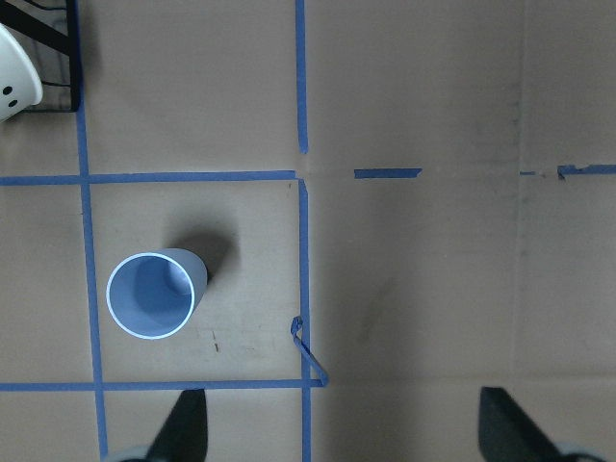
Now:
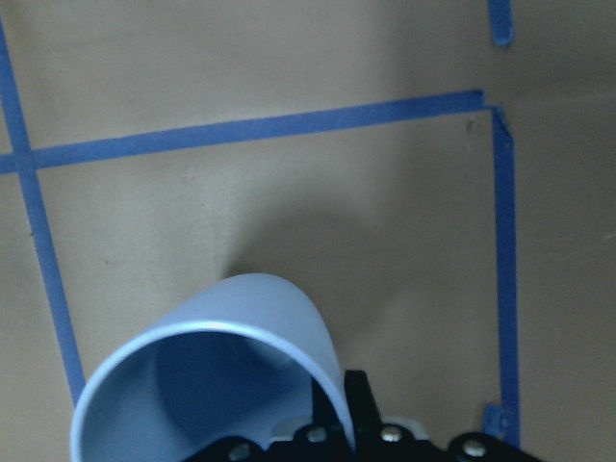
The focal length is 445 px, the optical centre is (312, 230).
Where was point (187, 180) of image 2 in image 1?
[159, 196]
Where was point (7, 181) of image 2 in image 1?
[74, 187]
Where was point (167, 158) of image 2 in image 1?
[152, 185]
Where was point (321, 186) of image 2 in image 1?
[221, 205]
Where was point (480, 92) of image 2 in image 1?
[294, 171]
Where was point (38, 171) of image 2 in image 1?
[90, 185]
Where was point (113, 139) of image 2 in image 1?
[128, 174]
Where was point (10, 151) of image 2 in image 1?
[78, 174]
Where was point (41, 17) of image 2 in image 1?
[103, 117]
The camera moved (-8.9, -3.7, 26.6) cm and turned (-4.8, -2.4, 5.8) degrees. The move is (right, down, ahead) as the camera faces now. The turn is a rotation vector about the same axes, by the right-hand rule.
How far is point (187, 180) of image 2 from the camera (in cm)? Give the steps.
Match in image 1: (159, 196)
Lens distortion: small
Corrected for the turn = (159, 196) rotated by (4.8, 2.4, -5.8) degrees = (174, 174)
Disparity in x = 174 - 187 = -13 px
Pixels from centre = 174 - 312 = -138 px
Depth = (focal length * move right - pixels from centre * move ahead) / disparity = (445 * (-8.9) - (-138) * 26.6) / (-13) = (-3960.5 - (-3670.8)) / (-13) = -289.7 / (-13) = 22.3 cm
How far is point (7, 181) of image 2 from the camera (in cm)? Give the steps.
Match in image 1: (74, 187)
Lens distortion: small
Corrected for the turn = (74, 187) rotated by (4.8, 2.4, -5.8) degrees = (90, 174)
Disparity in x = 90 - 7 = 83 px
Pixels from centre = 90 - 312 = -222 px
Depth = (focal length * move right - pixels from centre * move ahead) / disparity = (445 * (-8.9) - (-222) * 26.6) / 83 = (-3960.5 - (-5905.2)) / 83 = 1944.7 / 83 = 23.4 cm
